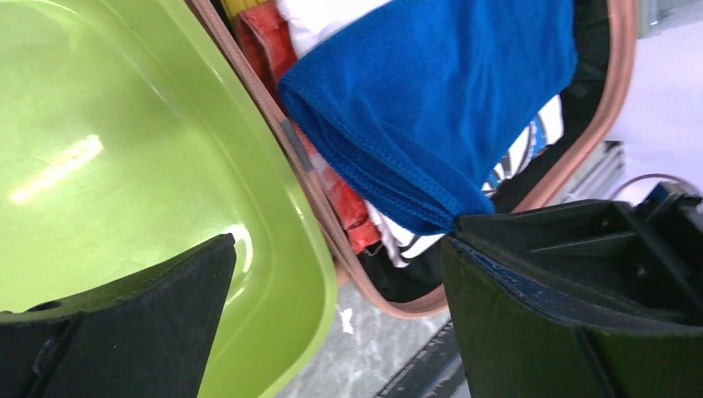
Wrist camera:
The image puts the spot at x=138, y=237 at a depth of 0.230 meters.
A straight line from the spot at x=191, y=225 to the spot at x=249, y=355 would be 0.096 meters long.
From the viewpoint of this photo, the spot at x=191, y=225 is 0.244 meters away.
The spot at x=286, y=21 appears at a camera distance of 0.200 meters.
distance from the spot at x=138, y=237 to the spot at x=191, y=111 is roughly 0.089 meters
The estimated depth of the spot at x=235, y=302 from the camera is 0.267 meters.
